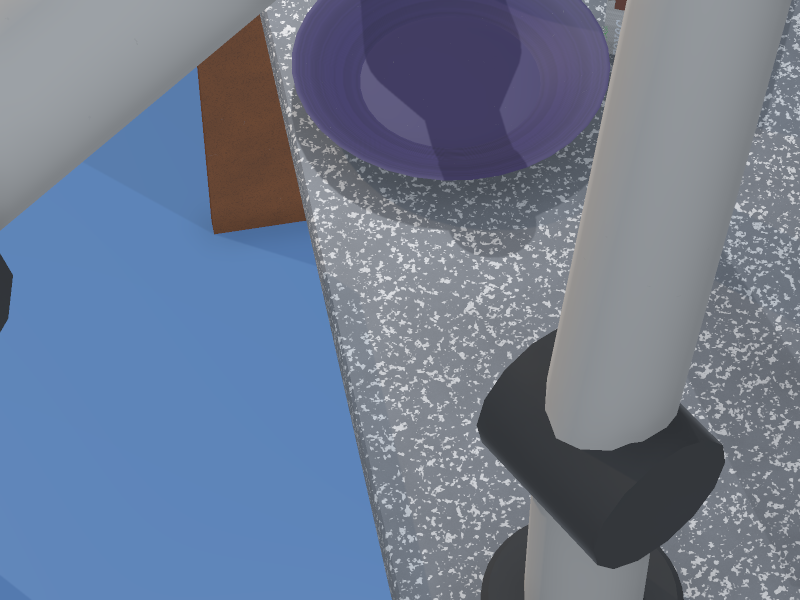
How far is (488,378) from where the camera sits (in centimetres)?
148.8

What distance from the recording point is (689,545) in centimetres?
141.4

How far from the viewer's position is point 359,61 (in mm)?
1645

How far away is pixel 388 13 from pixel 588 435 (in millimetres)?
559

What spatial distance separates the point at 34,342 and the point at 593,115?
3.586ft

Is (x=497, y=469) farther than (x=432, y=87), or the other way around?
(x=432, y=87)

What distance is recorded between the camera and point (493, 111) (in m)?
1.618

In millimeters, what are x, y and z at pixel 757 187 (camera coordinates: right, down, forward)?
(232, -73, 1583)

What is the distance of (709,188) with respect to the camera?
1.056m

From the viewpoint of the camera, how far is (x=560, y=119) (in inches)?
63.01

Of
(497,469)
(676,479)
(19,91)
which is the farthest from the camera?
(497,469)

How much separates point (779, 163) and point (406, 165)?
246 mm

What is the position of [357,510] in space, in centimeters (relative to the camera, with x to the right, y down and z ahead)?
(-4.2, 20.9, 241.5)

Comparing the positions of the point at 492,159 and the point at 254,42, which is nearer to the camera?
the point at 492,159

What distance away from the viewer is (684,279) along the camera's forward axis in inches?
43.29

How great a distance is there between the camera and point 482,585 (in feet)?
4.463

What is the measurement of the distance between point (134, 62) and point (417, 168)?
815 mm

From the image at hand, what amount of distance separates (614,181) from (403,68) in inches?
23.25

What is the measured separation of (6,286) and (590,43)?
922mm

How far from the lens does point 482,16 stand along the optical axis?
5.484ft

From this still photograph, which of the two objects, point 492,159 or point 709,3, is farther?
point 492,159

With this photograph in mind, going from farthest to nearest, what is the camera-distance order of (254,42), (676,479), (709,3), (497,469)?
(254,42)
(497,469)
(676,479)
(709,3)

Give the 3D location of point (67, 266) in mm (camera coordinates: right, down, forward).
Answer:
(-356, -36, 2606)
